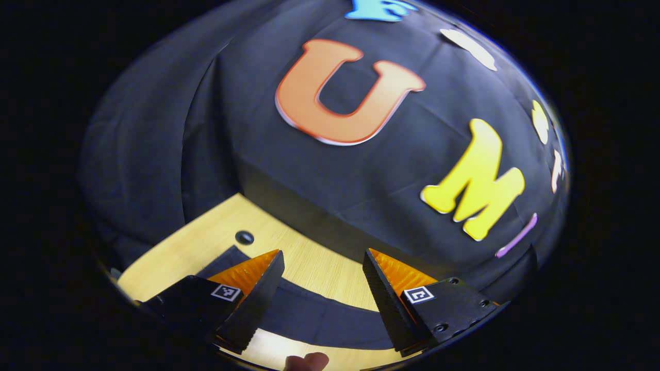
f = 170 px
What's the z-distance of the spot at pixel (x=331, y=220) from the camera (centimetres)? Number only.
45.0
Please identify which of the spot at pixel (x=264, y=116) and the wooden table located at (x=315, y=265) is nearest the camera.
spot at pixel (x=264, y=116)
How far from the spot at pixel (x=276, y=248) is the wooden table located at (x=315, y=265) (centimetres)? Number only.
13.5
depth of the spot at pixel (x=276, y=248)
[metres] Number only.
0.448
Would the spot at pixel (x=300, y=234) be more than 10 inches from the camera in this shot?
Yes.
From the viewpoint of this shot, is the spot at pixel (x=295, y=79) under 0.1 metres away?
No.
